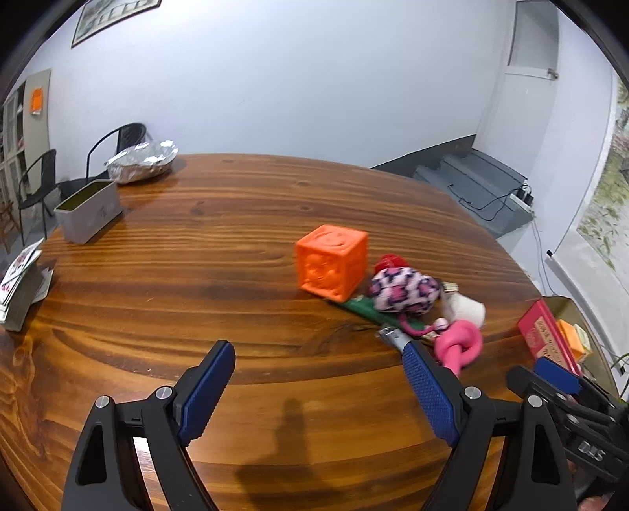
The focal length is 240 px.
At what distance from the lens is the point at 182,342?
0.176m

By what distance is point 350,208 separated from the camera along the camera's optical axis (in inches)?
16.33

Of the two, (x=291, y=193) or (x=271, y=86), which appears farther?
(x=271, y=86)

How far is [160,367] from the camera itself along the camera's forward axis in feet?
0.504

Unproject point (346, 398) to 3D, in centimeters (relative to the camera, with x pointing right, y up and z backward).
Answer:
(2.2, -9.4, -16.8)

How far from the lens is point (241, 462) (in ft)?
0.387

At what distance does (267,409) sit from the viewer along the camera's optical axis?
152mm

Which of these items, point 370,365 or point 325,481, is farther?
point 370,365

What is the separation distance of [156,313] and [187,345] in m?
0.050

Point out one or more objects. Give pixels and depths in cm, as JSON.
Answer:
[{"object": "orange embossed cube", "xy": [332, 261], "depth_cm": 21.1}]

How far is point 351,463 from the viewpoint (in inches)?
5.10

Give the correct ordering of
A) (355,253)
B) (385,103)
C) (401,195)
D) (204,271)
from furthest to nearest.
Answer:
(385,103), (401,195), (204,271), (355,253)

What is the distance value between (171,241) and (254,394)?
22.2cm

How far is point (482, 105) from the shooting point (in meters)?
1.273

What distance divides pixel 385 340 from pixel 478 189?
62.93 inches

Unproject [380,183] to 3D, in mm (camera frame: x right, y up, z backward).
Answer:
(160, 236, -568)

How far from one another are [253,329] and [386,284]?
0.396 ft

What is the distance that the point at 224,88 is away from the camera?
121.5 centimetres
